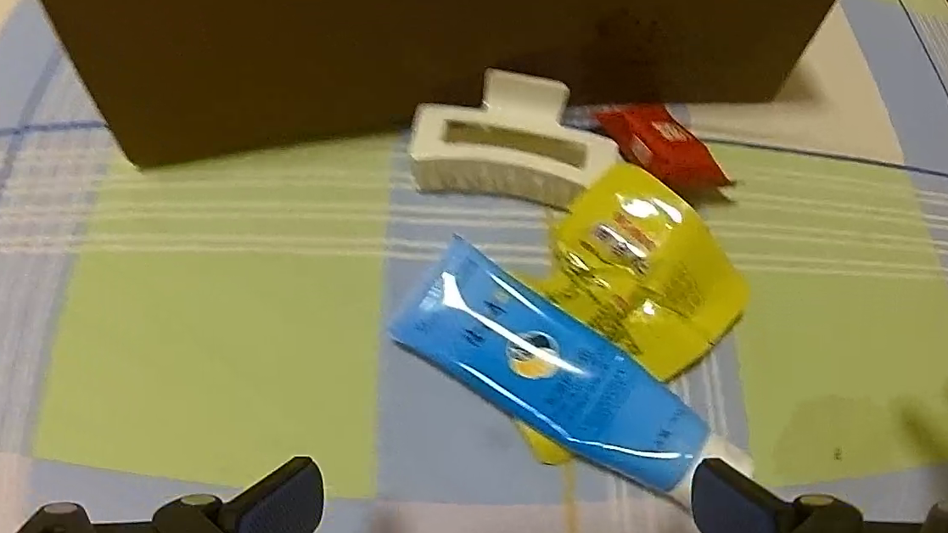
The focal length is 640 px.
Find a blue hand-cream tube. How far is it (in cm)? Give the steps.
Location: (541, 366)
Edges: (545, 434), (610, 342)
Apparent span = sqrt((610 - 545)**2 + (434 - 342)**2) = 113 px
True span ~ 4.2 cm
Distance from the camera = focal length * true span / apparent span = 640 * 4.2 / 113 = 23.8 cm
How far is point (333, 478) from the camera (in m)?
0.222
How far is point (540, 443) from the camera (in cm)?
23.1
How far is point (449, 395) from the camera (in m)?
0.241
